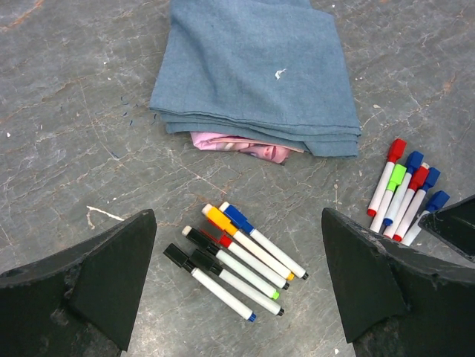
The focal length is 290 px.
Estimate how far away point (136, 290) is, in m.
0.120
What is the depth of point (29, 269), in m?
0.077
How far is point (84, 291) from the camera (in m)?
0.081
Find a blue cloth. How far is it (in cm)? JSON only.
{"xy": [218, 85], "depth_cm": 31.0}
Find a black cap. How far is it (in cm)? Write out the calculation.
Pixel: (203, 260)
Edges: (191, 254), (220, 271)
Span in pixels = √((220 - 191)² + (271 - 254)²) = 34 px
True span ≈ 3.2 cm
Depth = focal length · true span / span in pixels = 290 · 3.2 / 34 = 27.3 cm
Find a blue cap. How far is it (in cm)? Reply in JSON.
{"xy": [439, 198], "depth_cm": 32.8}
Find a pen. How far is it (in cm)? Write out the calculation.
Pixel: (172, 252)
Edges: (167, 247), (254, 320)
Span in pixels = √((254 - 167)² + (320 - 247)²) = 114 px
True span ≈ 10.6 cm
Depth = focal length · true span / span in pixels = 290 · 10.6 / 114 = 27.0 cm
